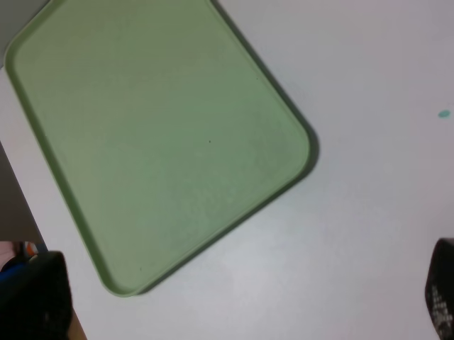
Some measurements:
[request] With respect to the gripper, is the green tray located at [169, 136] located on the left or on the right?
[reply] left
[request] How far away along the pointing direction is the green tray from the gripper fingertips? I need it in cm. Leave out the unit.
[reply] 34.1
